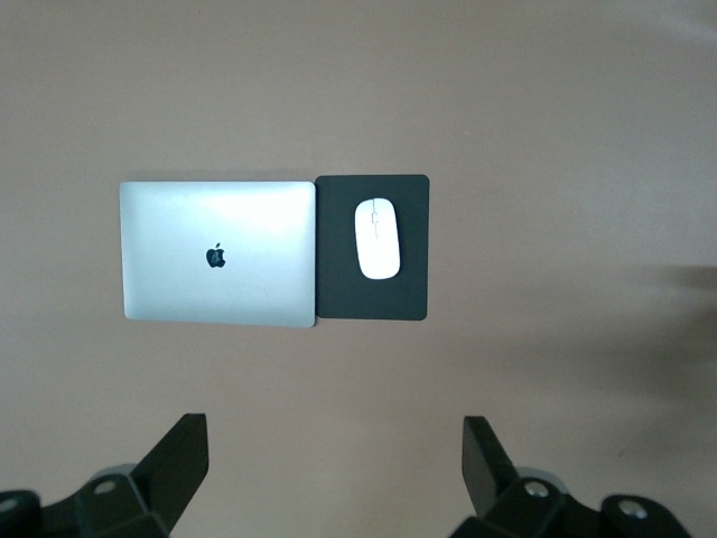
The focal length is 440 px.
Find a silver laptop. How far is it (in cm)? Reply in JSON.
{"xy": [217, 252], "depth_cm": 64.7}
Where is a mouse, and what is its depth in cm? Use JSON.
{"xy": [376, 230], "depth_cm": 60.4}
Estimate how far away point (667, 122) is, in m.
0.571
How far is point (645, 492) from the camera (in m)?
0.623
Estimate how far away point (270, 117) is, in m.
0.626
